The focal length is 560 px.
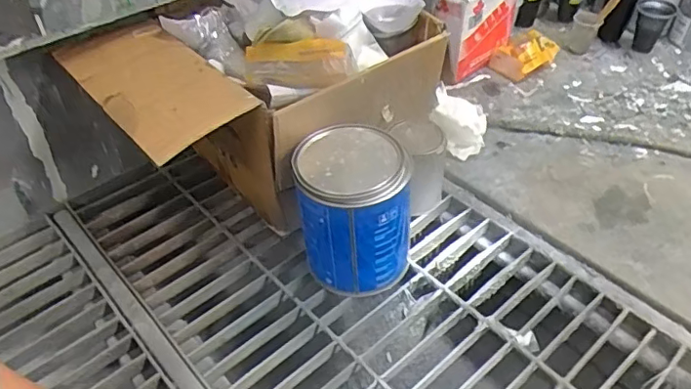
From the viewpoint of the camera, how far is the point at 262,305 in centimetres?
86.8

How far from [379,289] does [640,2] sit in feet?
3.495

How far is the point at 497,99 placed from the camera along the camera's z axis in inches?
49.57

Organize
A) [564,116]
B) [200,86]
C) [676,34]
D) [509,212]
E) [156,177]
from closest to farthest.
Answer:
[200,86]
[509,212]
[156,177]
[564,116]
[676,34]

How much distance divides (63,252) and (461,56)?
2.933 feet

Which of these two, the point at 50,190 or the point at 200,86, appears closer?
the point at 200,86

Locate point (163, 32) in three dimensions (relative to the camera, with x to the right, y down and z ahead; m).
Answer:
(-0.298, -0.264, 0.909)

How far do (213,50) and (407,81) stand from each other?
1.031ft

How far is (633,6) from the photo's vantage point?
138.7 cm

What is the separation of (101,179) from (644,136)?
110.7 cm

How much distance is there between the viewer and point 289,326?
0.843m

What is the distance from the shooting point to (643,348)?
0.800m

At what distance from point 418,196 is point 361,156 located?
0.673 ft

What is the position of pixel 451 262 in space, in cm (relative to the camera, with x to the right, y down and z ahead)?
(17.6, 11.2, 92.1)

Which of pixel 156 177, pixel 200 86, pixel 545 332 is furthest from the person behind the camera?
pixel 156 177

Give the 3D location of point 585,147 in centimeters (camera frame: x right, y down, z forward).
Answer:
(48.4, -9.6, 112.1)

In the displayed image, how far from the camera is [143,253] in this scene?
3.182ft

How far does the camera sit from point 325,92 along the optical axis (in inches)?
32.23

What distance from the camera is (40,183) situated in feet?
3.277

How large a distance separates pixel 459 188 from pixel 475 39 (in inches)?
16.51

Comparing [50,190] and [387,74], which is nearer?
[387,74]

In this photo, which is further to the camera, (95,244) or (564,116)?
(564,116)

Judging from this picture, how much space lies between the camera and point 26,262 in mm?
974
